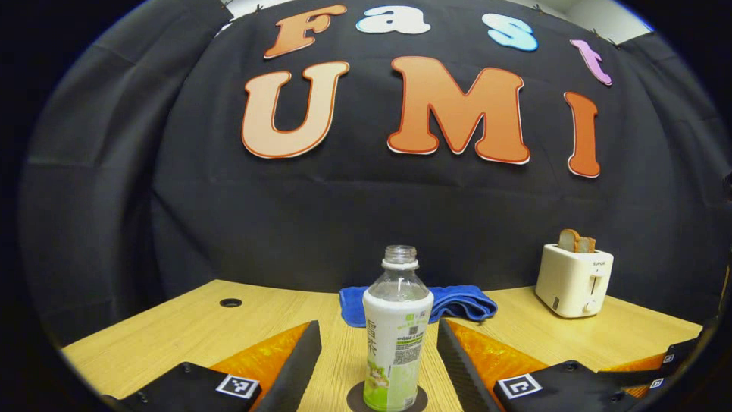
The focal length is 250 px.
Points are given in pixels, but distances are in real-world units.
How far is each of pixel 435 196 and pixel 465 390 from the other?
0.474 meters

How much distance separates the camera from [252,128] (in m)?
0.561

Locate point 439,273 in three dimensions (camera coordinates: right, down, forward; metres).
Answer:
(0.174, 0.182, 0.538)

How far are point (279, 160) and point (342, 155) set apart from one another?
0.497 ft

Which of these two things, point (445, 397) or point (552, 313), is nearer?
point (445, 397)

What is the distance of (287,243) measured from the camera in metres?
0.547

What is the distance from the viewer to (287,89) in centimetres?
56.5

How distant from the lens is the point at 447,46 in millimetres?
524

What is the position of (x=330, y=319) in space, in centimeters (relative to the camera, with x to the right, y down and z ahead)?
(-6.9, 24.3, 40.9)

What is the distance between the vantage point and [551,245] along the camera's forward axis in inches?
19.01

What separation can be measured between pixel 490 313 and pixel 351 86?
660 mm

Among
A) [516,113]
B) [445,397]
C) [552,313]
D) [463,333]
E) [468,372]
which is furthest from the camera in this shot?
[516,113]

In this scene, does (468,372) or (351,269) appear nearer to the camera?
(468,372)

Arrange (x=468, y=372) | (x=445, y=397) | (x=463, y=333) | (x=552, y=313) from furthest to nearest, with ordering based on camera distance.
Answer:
(x=552, y=313) > (x=445, y=397) > (x=463, y=333) > (x=468, y=372)

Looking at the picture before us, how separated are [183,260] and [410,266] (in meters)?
0.713

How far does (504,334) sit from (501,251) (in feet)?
0.899

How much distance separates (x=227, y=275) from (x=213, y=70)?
0.781 metres

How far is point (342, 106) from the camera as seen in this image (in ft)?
1.761

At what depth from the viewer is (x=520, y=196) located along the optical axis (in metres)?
0.519

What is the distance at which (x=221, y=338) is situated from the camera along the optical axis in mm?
284

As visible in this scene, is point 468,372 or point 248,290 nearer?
point 468,372

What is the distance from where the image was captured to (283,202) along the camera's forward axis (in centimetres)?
54.2

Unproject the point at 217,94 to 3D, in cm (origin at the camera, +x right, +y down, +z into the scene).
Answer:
(-47.3, -40.9, 58.8)
